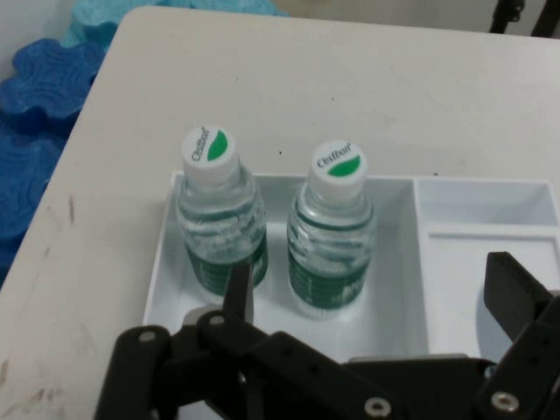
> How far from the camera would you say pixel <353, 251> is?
13.6in
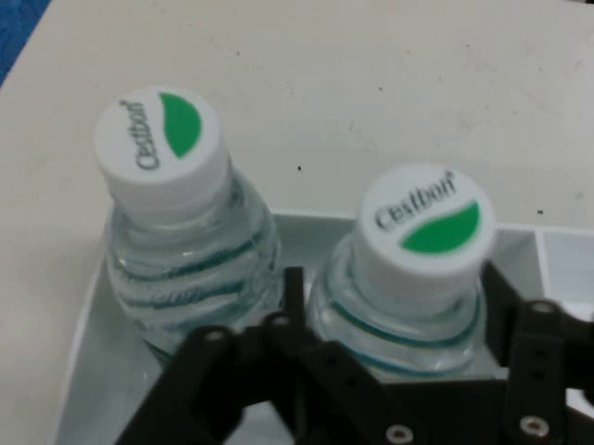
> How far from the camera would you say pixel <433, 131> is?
15.8in
